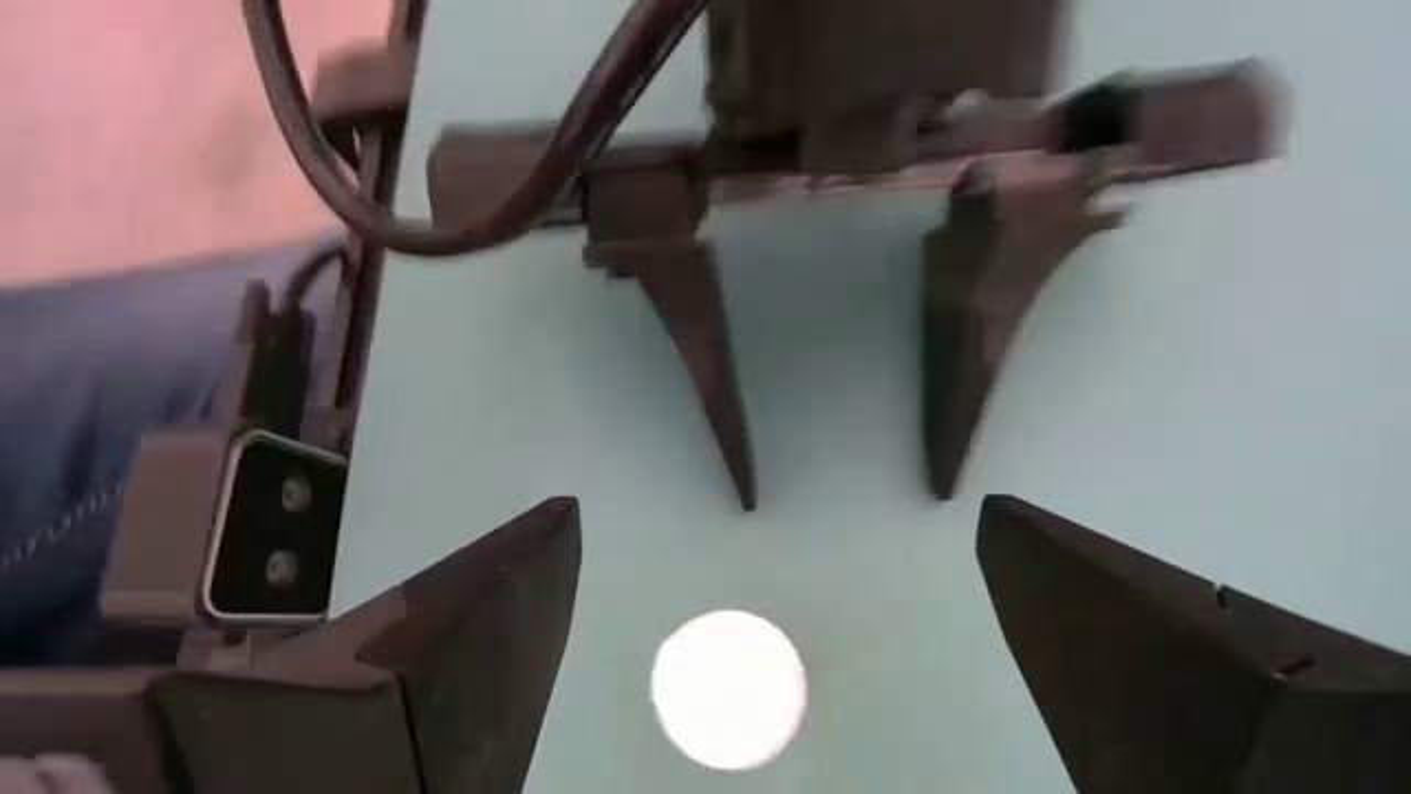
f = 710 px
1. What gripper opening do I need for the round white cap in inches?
Around 1.1 inches.
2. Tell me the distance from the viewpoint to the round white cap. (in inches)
Around 5.0 inches.
